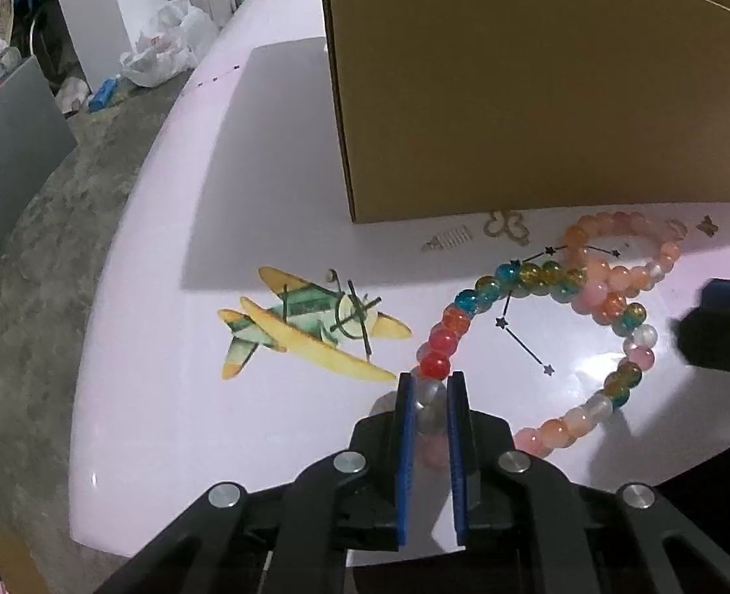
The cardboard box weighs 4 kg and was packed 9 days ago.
Is the point at column 698, row 3 further away from the camera than the point at column 675, row 418? Write 1 for yes and 0 for no.
0

Answer this for the image: the pale tabletop at pixel column 166, row 328 closer to the camera than the cardboard box at pixel column 560, row 92? Write 1 for yes and 0 for no.
0

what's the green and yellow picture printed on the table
It's a drawing of an airplane with a propeller.

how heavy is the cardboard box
The cardboard box weighs 4 kg.

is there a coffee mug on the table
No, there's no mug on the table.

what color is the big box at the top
Brown

